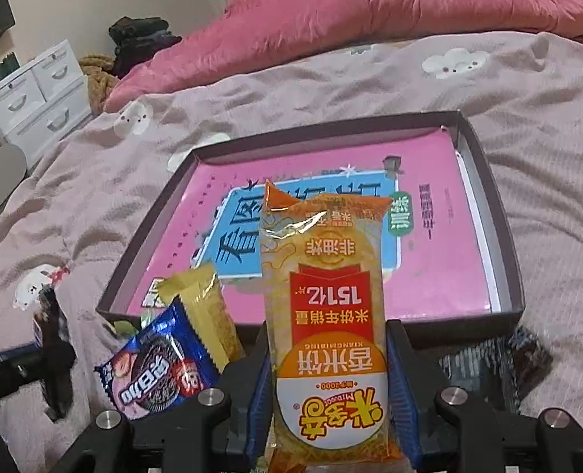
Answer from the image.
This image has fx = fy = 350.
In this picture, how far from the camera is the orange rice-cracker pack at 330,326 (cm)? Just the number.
9.9
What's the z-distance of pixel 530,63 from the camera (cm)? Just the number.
34.6
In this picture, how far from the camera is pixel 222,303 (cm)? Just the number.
19.8
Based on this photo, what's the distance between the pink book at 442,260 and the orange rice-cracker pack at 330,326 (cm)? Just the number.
15.1
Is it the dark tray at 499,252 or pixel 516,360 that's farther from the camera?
dark tray at 499,252
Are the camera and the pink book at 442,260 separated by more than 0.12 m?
yes
